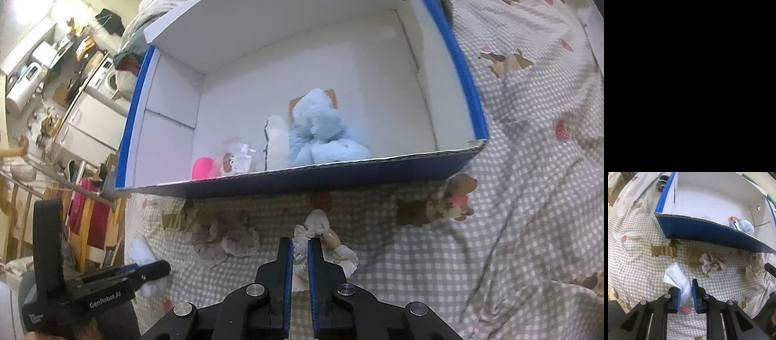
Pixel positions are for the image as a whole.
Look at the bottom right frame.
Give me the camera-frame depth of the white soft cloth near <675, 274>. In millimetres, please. 93 millimetres
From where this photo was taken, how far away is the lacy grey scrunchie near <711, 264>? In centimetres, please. 17.3 centimetres
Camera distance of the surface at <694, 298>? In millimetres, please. 81 millimetres
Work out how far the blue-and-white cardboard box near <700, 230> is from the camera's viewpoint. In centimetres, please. 11.6 centimetres
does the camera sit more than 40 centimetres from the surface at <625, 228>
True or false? false
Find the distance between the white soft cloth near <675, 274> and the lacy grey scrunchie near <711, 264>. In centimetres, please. 10.2 centimetres
